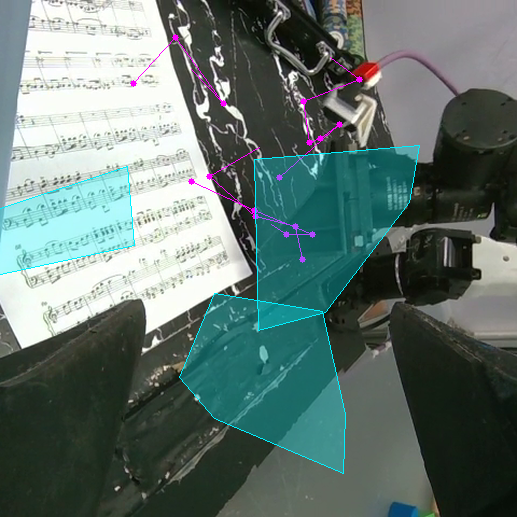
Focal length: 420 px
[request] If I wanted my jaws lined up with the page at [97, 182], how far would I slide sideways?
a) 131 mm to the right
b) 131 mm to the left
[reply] b
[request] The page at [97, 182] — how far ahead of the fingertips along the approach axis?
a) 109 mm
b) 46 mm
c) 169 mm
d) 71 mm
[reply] c
